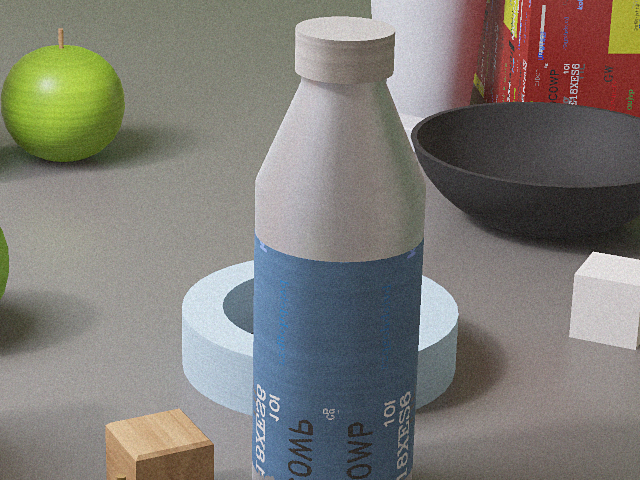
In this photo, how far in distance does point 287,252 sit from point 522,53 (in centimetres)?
42.0

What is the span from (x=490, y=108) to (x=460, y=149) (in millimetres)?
30

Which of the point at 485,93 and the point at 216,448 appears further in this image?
the point at 485,93

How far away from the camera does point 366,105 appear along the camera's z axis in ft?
1.64

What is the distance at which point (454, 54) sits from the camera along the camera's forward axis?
940 mm

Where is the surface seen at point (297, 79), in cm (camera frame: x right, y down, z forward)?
(-1.4, -10.0, 104.1)

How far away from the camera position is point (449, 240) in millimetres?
789

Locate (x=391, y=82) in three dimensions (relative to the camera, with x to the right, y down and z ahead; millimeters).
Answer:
(41, -89, 953)

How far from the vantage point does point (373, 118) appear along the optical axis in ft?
1.64

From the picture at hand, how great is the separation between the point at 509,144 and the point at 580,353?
211mm

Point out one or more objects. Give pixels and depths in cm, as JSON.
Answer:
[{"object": "bottle", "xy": [338, 268], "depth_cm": 50.3}]

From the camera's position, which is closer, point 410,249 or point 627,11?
point 410,249

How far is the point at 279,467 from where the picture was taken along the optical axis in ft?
1.75

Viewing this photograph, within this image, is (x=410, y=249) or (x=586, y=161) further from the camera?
(x=586, y=161)

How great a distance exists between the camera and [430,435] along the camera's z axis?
0.61 meters

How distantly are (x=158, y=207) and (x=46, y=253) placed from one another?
78mm

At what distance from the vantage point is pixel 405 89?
94.9 cm

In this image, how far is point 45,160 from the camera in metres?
0.88
